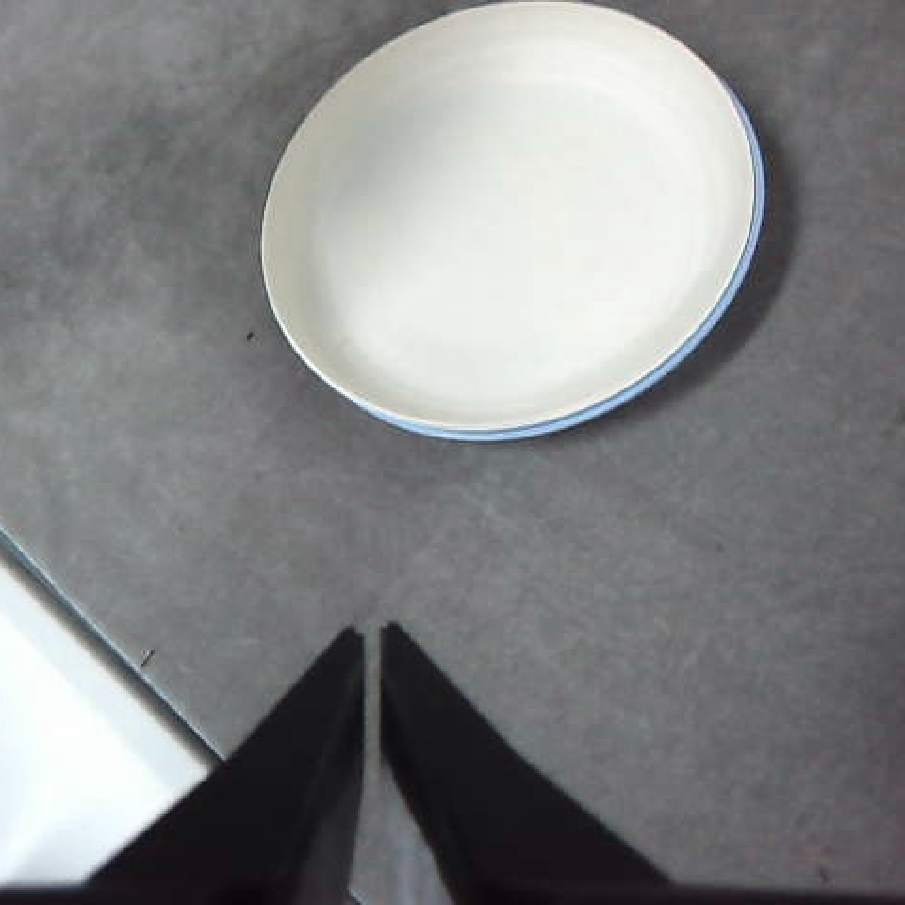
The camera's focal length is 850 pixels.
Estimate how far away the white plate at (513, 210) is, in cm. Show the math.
True size ~ 19.9 cm
Opposite edges: (338, 391), (684, 46)
Size in the image = sqrt((684 - 338)**2 + (391 - 46)**2) = 489 px
Depth = focal length * true size / size in the image = 850 * 19.9 / 489 = 34.6 cm
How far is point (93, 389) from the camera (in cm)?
44.2
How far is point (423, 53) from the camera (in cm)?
40.6
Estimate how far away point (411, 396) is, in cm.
35.7
